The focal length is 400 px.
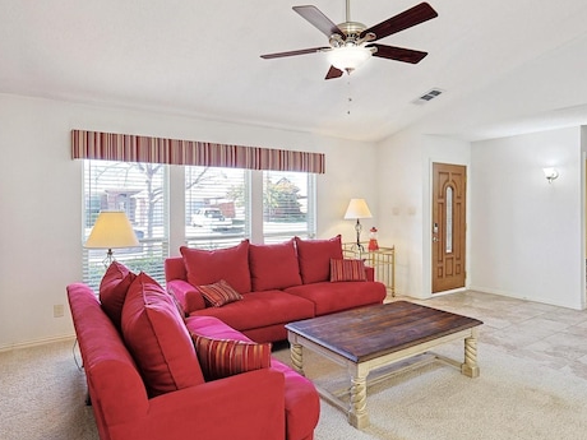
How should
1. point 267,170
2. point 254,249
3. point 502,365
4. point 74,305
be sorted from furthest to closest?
point 267,170
point 254,249
point 502,365
point 74,305

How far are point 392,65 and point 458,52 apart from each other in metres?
0.66

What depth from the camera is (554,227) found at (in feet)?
17.8

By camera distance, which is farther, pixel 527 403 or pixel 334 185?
pixel 334 185

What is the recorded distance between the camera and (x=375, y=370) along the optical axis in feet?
10.7

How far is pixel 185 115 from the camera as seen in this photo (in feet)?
14.8

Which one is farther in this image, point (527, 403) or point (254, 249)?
point (254, 249)

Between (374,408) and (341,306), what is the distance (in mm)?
1427

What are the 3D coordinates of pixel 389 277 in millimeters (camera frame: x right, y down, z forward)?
(1456, 863, 6107)

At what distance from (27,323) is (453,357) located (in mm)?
3939

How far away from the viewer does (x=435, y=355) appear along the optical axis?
3481 mm

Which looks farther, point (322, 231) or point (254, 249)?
point (322, 231)

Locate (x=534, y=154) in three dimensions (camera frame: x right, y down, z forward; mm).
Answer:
(3350, -912, 5604)

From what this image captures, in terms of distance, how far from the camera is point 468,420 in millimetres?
2534

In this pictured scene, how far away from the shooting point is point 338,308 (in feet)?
13.2

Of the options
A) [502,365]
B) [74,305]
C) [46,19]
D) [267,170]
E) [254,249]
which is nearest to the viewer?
[74,305]

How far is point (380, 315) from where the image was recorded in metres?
3.26

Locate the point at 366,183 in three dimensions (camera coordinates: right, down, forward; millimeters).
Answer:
(1146, -585, 6268)

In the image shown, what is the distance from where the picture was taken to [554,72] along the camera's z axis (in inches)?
165

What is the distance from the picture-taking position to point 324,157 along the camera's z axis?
18.8ft

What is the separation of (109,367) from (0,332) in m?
3.13

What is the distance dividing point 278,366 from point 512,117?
426 centimetres

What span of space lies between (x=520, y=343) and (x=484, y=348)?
43 centimetres
